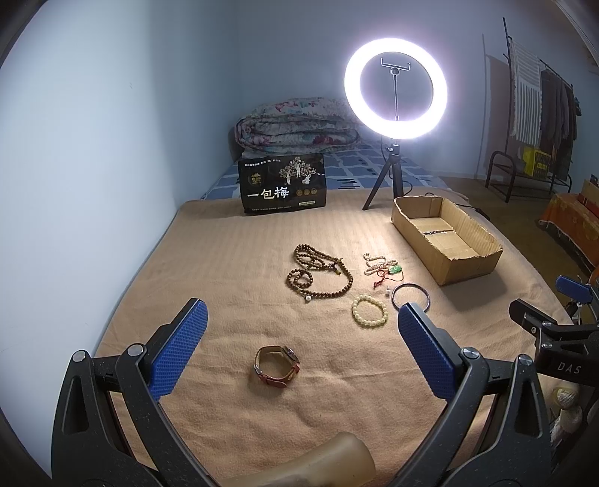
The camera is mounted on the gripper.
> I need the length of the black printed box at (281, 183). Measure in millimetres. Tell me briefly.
Estimated 229 millimeters.
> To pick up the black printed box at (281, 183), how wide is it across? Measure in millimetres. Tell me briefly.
The black printed box at (281, 183): about 149 millimeters.
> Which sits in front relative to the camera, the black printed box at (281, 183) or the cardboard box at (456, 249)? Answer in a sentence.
It's the cardboard box.
